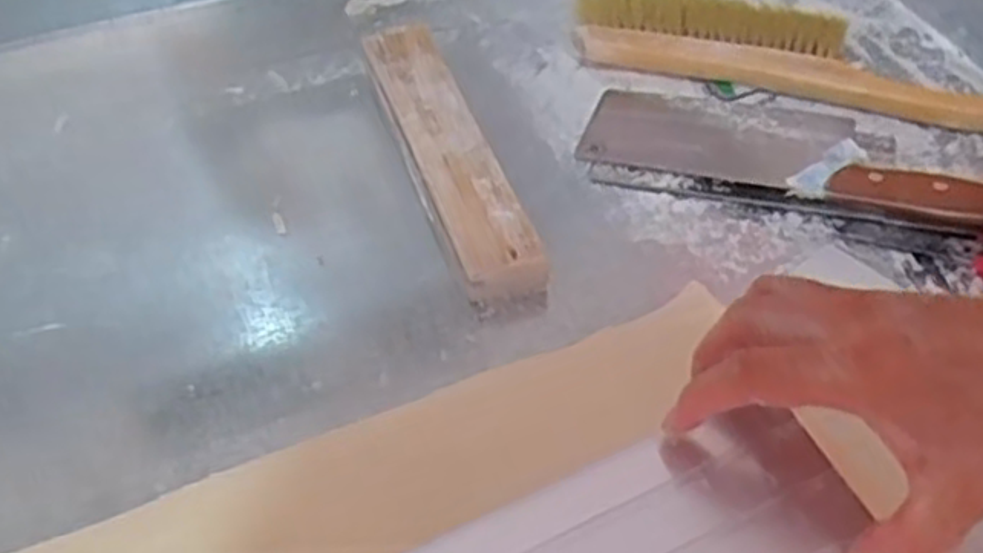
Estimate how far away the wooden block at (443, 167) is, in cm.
69.1
